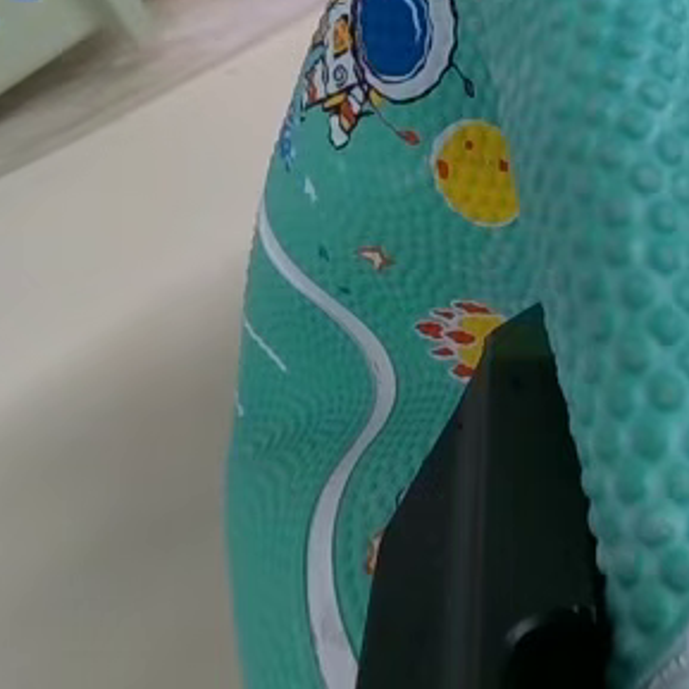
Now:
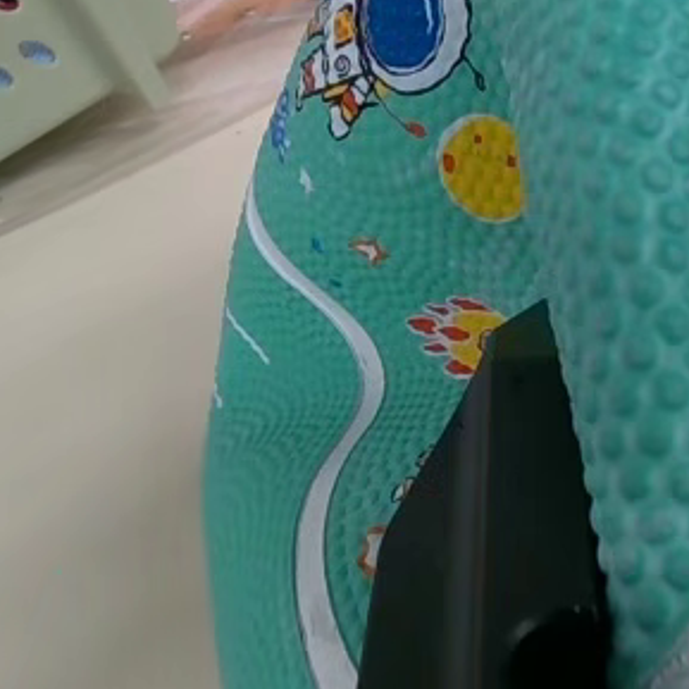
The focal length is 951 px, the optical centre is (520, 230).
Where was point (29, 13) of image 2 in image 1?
out of view
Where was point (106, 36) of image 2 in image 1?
out of view
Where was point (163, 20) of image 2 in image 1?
out of view
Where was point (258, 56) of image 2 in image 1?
out of view
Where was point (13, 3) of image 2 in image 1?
out of view
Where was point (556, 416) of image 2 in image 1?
on the gripper
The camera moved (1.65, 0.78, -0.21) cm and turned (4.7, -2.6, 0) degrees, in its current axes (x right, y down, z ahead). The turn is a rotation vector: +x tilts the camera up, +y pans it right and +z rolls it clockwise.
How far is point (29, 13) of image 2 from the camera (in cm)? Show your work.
Match in image 1: out of view, so can't triangulate
Estimated depth ≈ 32.7 cm
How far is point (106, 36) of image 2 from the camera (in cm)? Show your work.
Match in image 1: out of view, so can't triangulate
Estimated depth ≈ 35.1 cm
